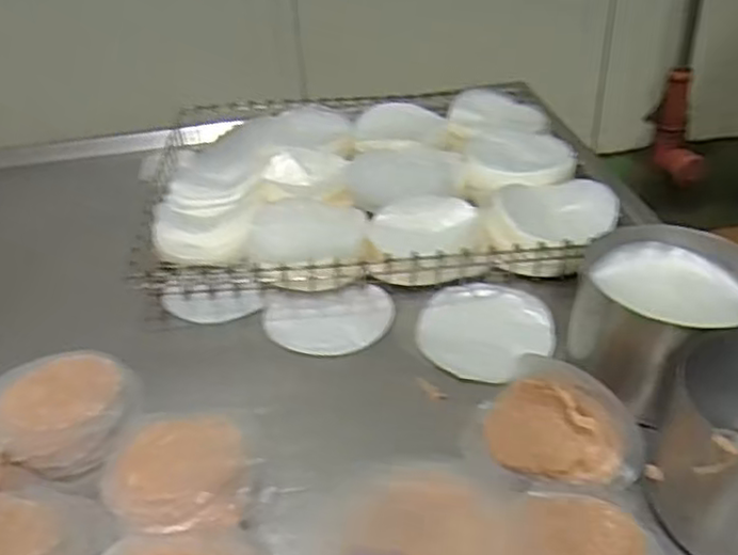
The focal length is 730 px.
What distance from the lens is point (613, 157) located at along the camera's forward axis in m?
2.290

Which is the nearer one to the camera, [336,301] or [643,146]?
[336,301]

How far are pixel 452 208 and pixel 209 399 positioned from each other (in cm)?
33.4

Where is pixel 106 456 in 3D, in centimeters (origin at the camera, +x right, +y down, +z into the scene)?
(-20.9, 14.2, 58.1)

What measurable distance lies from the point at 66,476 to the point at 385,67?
2156 millimetres

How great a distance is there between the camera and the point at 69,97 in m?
2.282

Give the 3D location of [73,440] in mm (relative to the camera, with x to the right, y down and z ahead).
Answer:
(-233, 128, 576)

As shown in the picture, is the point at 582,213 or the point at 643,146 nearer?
the point at 582,213

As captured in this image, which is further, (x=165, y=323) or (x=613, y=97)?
(x=613, y=97)

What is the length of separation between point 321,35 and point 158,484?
7.043 feet

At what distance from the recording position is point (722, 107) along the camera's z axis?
2.177 m

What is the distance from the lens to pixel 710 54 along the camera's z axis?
208.6cm

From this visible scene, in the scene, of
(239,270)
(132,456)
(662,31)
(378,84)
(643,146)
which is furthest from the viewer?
(378,84)

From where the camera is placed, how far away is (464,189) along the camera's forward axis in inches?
33.20

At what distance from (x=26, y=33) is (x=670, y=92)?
74.25 inches

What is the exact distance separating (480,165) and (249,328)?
0.343 m

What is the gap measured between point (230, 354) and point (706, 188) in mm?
2045

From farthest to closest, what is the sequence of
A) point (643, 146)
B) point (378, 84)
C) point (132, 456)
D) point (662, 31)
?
point (378, 84), point (643, 146), point (662, 31), point (132, 456)

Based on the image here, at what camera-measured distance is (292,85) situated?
81.94 inches

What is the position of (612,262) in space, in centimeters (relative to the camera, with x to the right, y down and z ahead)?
(21.4, -1.4, 64.4)

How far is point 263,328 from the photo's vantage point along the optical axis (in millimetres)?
705

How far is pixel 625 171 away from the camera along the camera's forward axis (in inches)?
90.64

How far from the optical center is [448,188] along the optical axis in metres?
0.846
